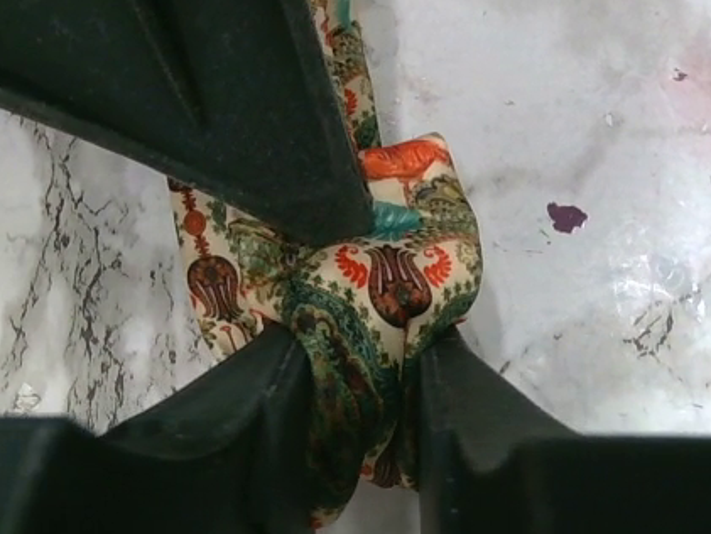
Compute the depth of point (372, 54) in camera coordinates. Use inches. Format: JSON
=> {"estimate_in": 7.1}
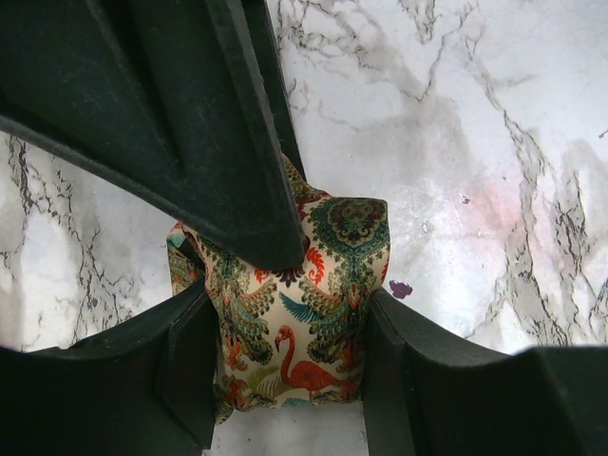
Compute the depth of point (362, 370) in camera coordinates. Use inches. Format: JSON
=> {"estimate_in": 4.5}
